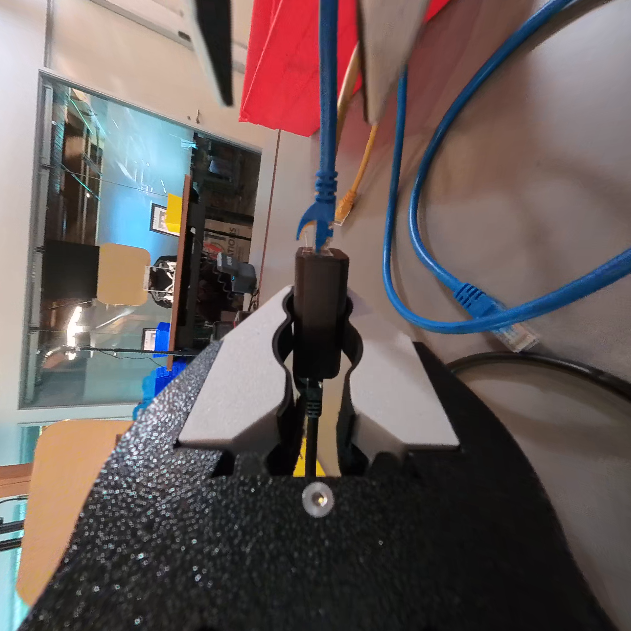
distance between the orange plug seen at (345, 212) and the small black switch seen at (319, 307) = 21cm
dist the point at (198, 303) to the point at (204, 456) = 214cm
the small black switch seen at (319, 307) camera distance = 10cm
